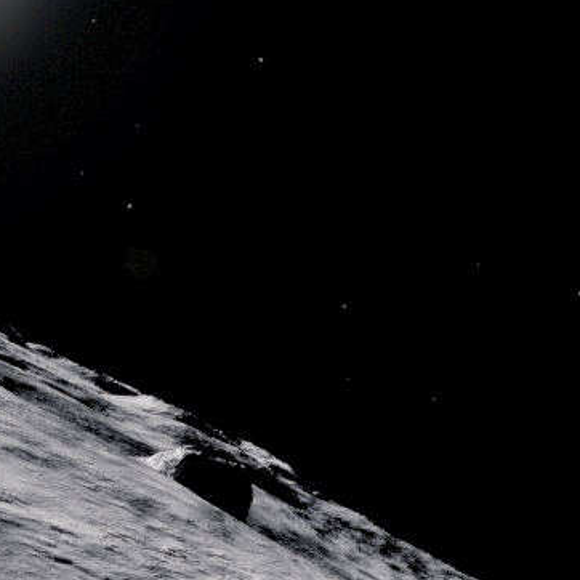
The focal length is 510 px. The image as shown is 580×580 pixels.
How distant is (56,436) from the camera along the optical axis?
3759cm

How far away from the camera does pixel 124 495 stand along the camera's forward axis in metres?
29.0

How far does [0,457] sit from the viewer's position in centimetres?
2163

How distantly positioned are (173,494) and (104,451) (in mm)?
8496

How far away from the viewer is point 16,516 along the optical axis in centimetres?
1444

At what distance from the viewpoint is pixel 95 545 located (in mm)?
15985

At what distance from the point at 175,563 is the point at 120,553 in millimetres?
3773

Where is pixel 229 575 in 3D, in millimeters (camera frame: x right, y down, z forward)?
(-2893, 13902, 22836)

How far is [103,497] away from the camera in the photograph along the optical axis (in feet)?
83.3

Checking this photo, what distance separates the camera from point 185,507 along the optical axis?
37.0 m

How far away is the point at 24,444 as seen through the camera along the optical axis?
91.7 feet

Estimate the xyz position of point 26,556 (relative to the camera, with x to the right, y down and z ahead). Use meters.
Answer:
(-6.91, 7.03, 11.71)

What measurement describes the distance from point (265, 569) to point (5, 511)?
64.9ft

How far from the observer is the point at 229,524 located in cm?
4033

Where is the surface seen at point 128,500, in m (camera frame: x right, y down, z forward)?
(-9.73, 12.82, 28.34)
